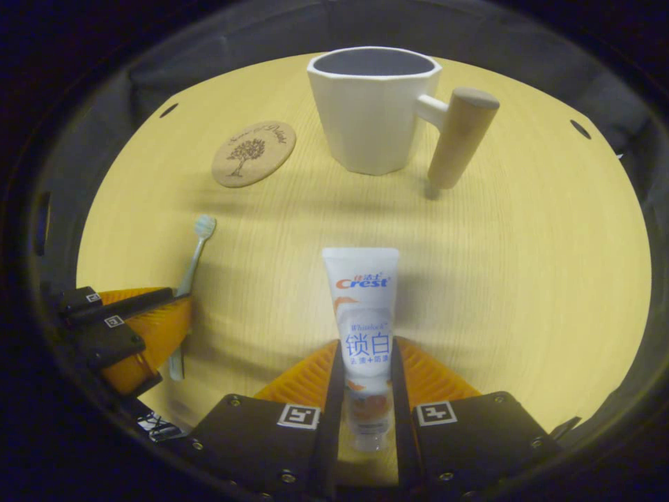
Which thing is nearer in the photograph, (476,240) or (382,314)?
(382,314)

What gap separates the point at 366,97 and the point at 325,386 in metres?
0.173

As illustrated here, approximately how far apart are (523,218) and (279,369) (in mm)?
253

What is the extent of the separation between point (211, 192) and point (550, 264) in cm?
33.6

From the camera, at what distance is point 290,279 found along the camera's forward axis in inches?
6.40

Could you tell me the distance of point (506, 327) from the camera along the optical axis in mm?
127

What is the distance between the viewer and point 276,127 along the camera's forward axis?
20.5 centimetres

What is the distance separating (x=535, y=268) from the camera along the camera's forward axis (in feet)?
0.439

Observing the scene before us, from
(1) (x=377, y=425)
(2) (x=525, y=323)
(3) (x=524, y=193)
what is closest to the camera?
(1) (x=377, y=425)

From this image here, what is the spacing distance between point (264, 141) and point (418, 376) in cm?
25.7

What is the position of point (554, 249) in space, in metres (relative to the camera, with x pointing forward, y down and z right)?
(0.133, -0.004, 0.203)

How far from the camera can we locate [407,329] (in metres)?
0.141

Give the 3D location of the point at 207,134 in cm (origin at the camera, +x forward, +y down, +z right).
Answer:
(22.6, -17.4, -17.8)

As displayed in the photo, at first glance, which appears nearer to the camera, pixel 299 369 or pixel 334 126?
pixel 299 369

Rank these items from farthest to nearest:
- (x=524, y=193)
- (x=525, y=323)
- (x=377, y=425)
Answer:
(x=524, y=193) → (x=525, y=323) → (x=377, y=425)

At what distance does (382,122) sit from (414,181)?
2.81 inches

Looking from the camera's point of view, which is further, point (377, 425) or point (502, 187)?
point (502, 187)

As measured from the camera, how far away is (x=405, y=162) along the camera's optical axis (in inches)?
6.53

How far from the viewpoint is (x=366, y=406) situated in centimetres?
10.4

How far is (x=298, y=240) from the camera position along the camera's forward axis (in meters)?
0.169

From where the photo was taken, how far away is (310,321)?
0.153 meters

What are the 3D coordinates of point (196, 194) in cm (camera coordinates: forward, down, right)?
(20.0, -6.8, -15.0)

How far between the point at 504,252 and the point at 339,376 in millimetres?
161
